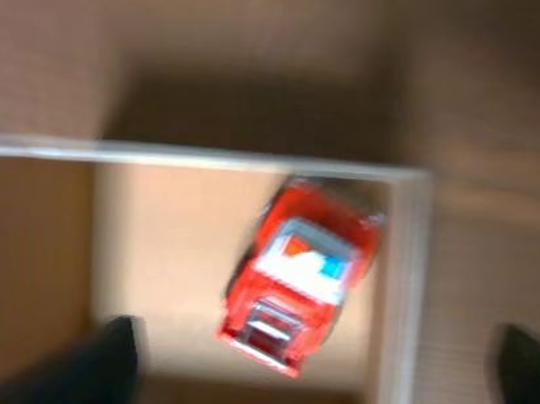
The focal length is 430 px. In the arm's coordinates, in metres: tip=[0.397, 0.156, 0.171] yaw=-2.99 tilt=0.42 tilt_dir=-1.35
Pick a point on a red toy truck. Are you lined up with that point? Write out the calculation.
Red toy truck: pixel (304, 263)
Spot straight below the gripper: (319, 269)
Offset right in the picture ≈ -0.007 m
Offset up in the picture ≈ 0.003 m
Picture right, in the arm's axes = (cos(yaw), sin(yaw)) = (cos(-2.99), sin(-2.99)) = (-0.989, -0.151)
Picture up, in the arm's axes = (-sin(yaw), cos(yaw)) = (0.151, -0.989)
Move = offset right · picture right + offset up · picture up = -0.007 · (-0.989, -0.151) + 0.003 · (0.151, -0.989) = (0.007, -0.002) m
New position = tip + move = (0.397, 0.156) + (0.007, -0.002) = (0.404, 0.154) m
Length of the move = √(0.007² + (-0.002)²) = 0.007 m
Lined up (within 0.02 m)? 0.007 < 0.02, so yes
